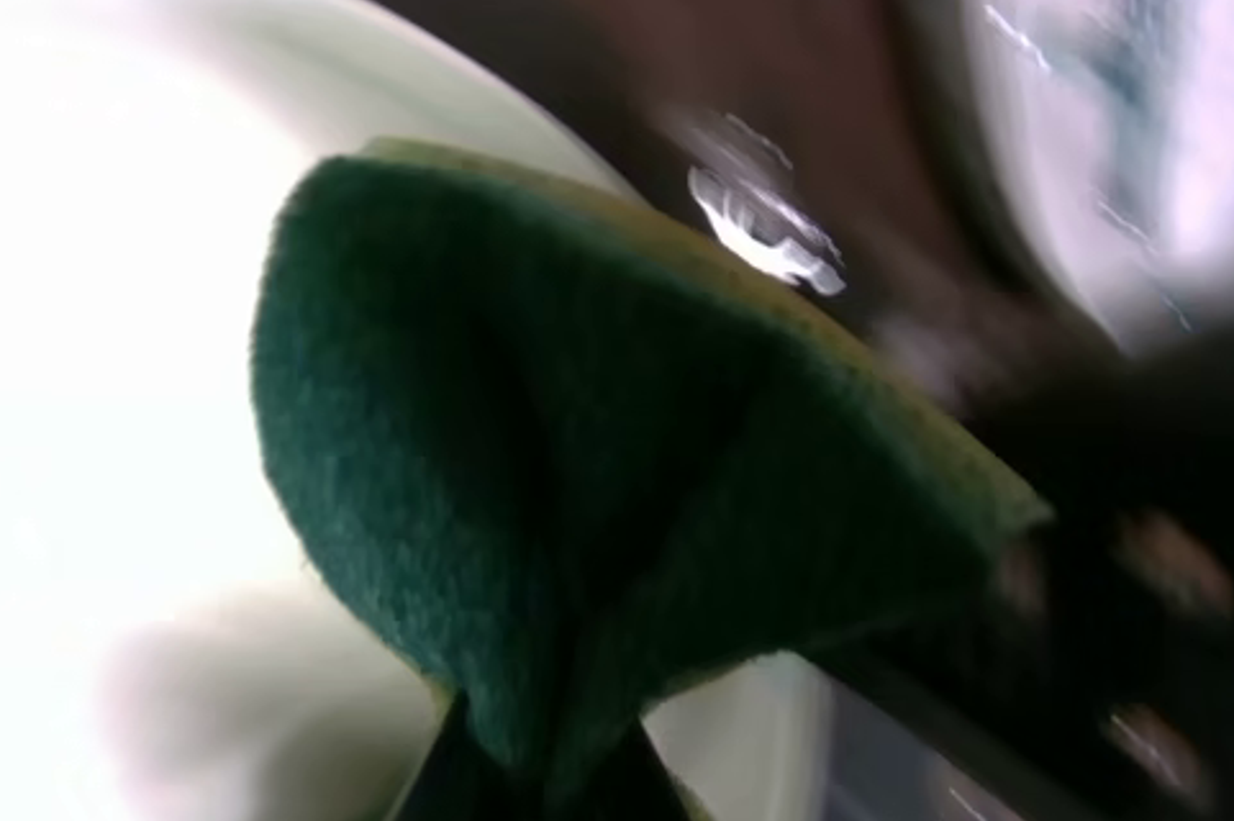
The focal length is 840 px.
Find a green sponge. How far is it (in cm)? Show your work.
Pixel: (622, 488)
Edges: (311, 175), (783, 647)
Size in the image = √((783 - 311)² + (647 - 175)²) = 668 px
Physical size ≈ 7.6 cm
Distance = focal length · physical size / size in the image = 840 · 7.6 / 668 = 9.6 cm
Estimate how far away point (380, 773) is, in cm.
11.9
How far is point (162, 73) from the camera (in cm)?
9.4
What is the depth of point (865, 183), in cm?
14.5
